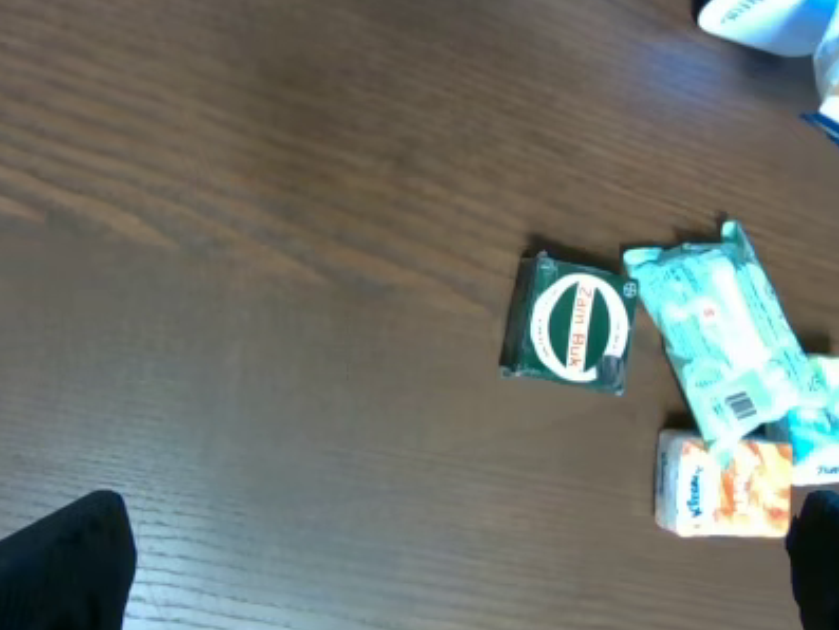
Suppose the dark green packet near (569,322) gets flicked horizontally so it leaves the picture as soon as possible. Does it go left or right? Right
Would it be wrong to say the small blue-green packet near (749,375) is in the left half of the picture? Yes
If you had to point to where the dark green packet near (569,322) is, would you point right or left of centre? Right
